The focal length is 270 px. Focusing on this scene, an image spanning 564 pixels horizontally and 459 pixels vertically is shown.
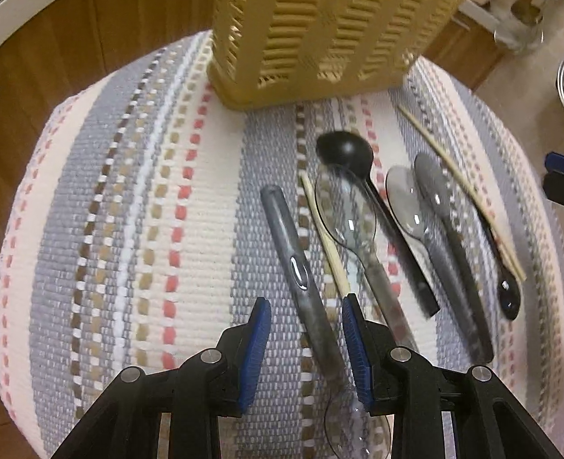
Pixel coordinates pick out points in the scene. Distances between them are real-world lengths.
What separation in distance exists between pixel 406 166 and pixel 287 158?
3.71 inches

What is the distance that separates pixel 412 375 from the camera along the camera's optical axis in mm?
63

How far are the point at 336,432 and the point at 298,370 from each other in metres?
0.043

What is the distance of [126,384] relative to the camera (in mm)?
63

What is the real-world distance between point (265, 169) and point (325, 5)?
0.369ft

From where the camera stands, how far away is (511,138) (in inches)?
10.71

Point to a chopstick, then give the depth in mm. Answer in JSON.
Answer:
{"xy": [326, 236], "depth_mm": 156}

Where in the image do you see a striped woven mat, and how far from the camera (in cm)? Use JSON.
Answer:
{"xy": [144, 227], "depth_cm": 14.1}

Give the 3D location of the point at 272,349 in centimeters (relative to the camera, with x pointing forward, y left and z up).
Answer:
(12.9, 0.6, -6.1)

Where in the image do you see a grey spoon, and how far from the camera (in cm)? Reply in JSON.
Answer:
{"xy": [446, 227], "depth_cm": 17.7}

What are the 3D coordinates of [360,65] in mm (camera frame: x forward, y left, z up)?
(186, -60, 134)

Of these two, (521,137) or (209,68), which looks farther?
(521,137)

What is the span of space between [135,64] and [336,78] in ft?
0.590

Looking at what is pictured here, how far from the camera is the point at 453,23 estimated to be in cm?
53.1

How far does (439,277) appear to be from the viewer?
165 millimetres

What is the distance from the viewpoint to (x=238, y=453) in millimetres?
103

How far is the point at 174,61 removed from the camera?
0.194 m

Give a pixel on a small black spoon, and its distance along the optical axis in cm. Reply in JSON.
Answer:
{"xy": [508, 294], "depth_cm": 16.9}

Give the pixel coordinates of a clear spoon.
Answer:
[308, 290]

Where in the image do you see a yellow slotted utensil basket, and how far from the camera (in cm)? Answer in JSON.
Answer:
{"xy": [335, 19], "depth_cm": 13.4}

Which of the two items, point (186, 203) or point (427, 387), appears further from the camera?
point (186, 203)

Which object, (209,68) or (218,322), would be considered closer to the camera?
(218,322)

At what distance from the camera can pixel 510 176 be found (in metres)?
0.231
